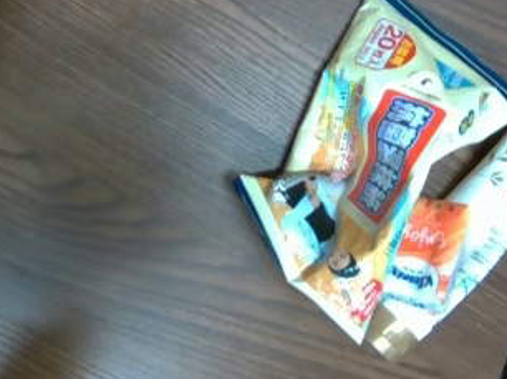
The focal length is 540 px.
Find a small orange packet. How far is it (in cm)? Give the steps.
Location: (416, 283)
Opposite edges: (412, 305), (445, 201)
Apparent span = √((445 - 412)² + (305 - 201)²) = 109 px
Actual span ≈ 7.5 cm
Distance from the camera = focal length · actual span / apparent span = 540 · 7.5 / 109 = 37.2 cm
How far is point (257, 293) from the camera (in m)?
0.405
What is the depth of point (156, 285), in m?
0.397
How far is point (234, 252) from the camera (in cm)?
39.9
